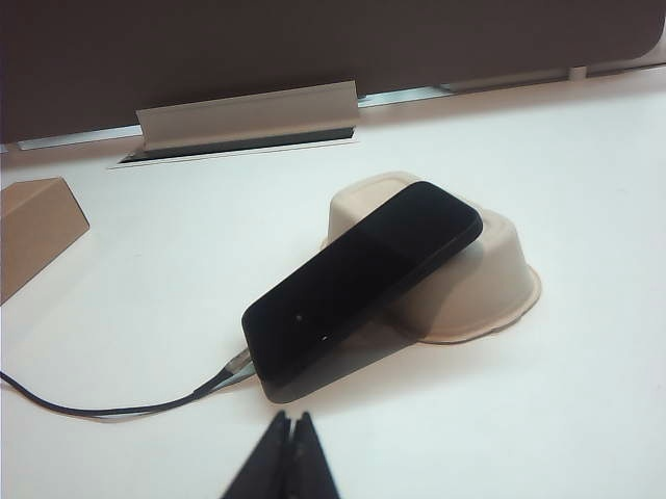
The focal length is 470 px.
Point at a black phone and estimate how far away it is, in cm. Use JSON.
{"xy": [401, 243], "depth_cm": 29.4}
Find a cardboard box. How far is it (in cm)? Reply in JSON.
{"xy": [45, 220], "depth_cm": 49.1}
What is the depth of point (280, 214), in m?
0.50
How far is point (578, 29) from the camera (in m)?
0.65
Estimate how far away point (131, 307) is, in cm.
40.0
